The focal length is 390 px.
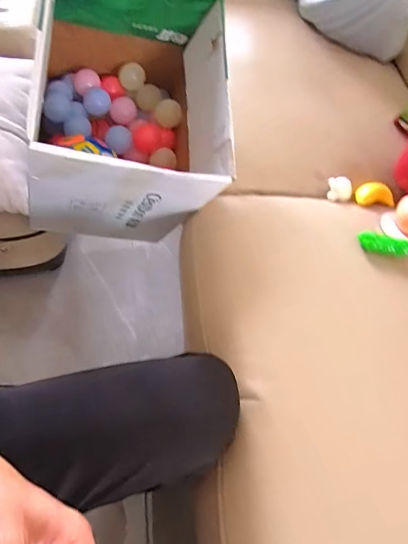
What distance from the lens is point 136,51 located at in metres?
0.708

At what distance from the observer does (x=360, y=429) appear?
536 millimetres

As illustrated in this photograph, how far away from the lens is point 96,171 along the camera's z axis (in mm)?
492

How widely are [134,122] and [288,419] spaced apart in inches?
23.40

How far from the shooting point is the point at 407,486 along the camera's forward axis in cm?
51.4

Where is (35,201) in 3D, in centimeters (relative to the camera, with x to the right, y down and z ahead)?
(-27.5, -11.5, 59.6)

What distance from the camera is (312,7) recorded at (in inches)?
35.54

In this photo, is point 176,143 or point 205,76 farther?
point 176,143

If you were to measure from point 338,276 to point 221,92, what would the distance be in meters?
0.320

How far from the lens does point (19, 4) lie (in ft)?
2.734

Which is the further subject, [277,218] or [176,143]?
[176,143]

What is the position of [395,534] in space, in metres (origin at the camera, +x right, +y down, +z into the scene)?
(0.204, 0.283, 0.500)

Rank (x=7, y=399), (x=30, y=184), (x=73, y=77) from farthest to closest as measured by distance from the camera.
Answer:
(x=73, y=77)
(x=30, y=184)
(x=7, y=399)

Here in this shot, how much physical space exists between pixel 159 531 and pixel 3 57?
966 mm

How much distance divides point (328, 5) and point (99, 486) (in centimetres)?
103.3

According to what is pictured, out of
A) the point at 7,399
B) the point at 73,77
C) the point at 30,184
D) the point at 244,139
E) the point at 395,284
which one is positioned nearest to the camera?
the point at 7,399

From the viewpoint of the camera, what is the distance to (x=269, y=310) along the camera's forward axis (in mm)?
570

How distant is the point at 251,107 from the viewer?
0.714 m

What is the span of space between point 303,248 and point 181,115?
36.5cm

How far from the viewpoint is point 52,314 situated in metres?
0.945

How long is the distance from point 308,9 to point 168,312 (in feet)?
2.704

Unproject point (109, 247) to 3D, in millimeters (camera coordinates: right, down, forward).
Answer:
(-329, -87, 1318)
